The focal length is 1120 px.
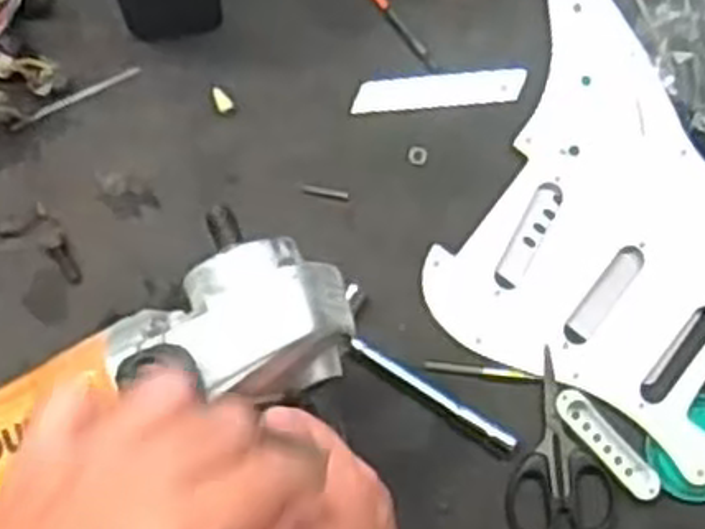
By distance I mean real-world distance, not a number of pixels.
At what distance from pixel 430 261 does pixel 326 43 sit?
142 mm

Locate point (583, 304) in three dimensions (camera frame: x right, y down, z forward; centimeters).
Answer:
(14.0, 2.4, 66.5)

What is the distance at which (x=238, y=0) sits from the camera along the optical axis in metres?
0.680

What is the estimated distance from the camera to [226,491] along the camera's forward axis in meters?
0.373

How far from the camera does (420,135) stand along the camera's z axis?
67.6 centimetres

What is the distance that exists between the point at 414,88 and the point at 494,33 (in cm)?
6.0

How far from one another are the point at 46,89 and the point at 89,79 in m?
0.025

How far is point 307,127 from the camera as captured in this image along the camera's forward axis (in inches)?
26.53

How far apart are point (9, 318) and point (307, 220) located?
17.7 centimetres

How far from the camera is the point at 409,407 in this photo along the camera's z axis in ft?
2.115

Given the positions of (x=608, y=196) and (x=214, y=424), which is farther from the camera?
(x=608, y=196)

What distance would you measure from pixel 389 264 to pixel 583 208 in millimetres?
121

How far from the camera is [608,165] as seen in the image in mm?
665

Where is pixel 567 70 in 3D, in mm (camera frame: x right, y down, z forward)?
(129, -115, 670)

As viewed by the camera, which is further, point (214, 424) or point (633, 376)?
point (633, 376)

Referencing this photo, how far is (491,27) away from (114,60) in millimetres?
222

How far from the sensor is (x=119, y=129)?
2.184ft

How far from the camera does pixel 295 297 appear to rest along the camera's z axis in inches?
19.54

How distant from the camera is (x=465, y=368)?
0.661 metres

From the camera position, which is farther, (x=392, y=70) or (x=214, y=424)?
(x=392, y=70)

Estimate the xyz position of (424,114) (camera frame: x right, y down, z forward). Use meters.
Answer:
(0.044, -0.089, 0.677)
